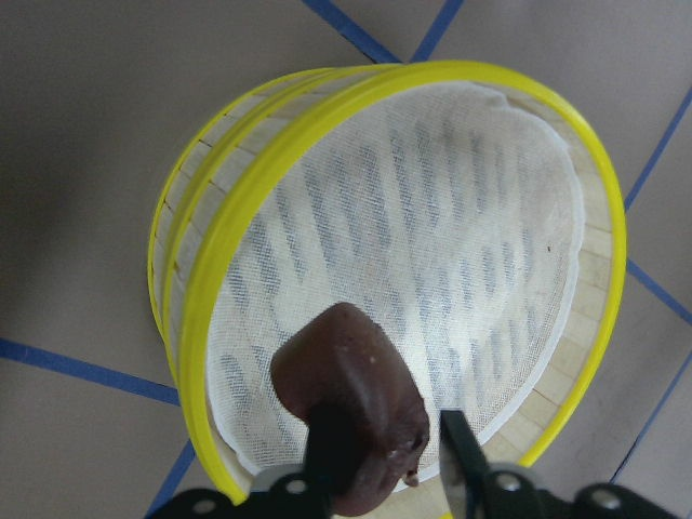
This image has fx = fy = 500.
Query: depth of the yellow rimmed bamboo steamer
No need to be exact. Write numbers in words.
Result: two hundred forty-six millimetres
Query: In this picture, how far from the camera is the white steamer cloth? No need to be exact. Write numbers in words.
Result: two hundred forty-three millimetres
